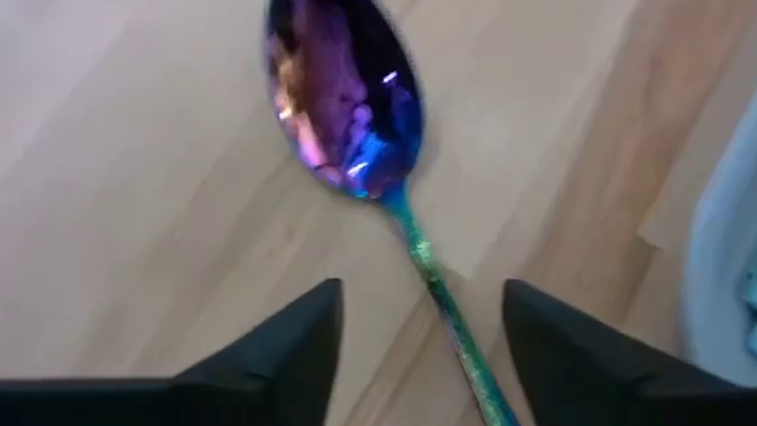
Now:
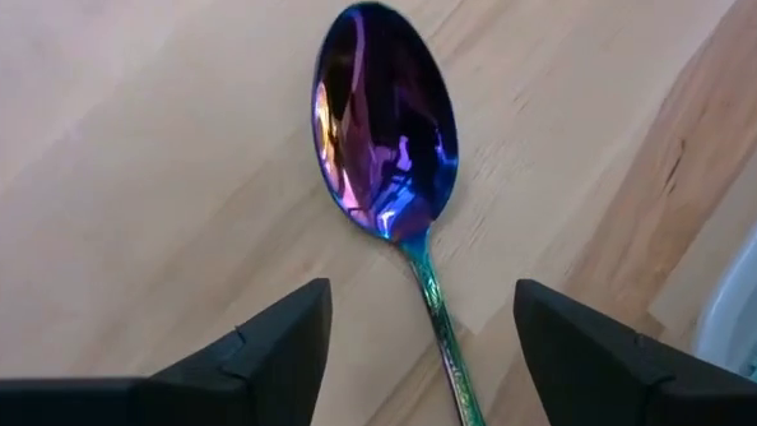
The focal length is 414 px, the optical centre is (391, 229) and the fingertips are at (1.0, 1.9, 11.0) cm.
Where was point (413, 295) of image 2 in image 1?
[400, 250]
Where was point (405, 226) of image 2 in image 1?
[380, 180]
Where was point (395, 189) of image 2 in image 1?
[364, 143]
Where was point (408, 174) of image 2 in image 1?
[371, 125]
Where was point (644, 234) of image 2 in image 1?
[625, 157]
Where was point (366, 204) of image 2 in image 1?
[337, 163]
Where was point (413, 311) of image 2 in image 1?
[402, 266]
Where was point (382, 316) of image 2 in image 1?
[372, 274]
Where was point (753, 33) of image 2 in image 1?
out of view
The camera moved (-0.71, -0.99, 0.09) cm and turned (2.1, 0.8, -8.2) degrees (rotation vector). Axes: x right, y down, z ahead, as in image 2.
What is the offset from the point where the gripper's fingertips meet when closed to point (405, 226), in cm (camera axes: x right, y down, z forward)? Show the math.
Match in image 1: (380, 180)
Lens distortion: small
Without the rotation = (380, 180) rotated by (-2.1, -0.8, 8.2) degrees = (380, 194)
Disparity in y = 194 - 226 = -32 px
Pixels from centre = 194 - 229 = -35 px
Depth = (focal length * move down - pixels from centre * move ahead) / disparity = (414 * (-0.99) - (-35) * 0.09) / (-32) = (-409.86 - (-3.15)) / (-32) = -406.71 / (-32) = 12.7 cm
Right of the camera = (x - centre x) * depth / focal length = (405 - 391) * 12.7 / 414 = 0.4 cm
Down from the camera = (y - centre y) * depth / focal length = (226 - 229) * 12.7 / 414 = -0.1 cm
Offset = (right, down, depth) - fingertips = (0.4, -0.1, 12.7) - (1.0, 1.9, 11.0) = (-0.6, -2.0, 1.7) cm
If I closed now, would that point be between the fingertips? no
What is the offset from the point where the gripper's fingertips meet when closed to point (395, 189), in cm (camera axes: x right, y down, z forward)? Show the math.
Match in image 1: (364, 143)
Lens distortion: small
Without the rotation = (364, 143) rotated by (-2.1, -0.8, 8.2) degrees = (370, 155)
Disparity in y = 155 - 189 = -34 px
Pixels from centre = 155 - 229 = -74 px
Depth = (focal length * move down - pixels from centre * move ahead) / disparity = (414 * (-0.99) - (-74) * 0.09) / (-34) = (-409.86 - (-6.66)) / (-34) = -403.2 / (-34) = 11.9 cm
Right of the camera = (x - centre x) * depth / focal length = (395 - 391) * 11.9 / 414 = 0.1 cm
Down from the camera = (y - centre y) * depth / focal length = (189 - 229) * 11.9 / 414 = -1.1 cm
Offset = (right, down, depth) - fingertips = (0.1, -1.1, 11.9) - (1.0, 1.9, 11.0) = (-0.9, -3.0, 0.9) cm
If I closed now, would that point be between the fingertips? no
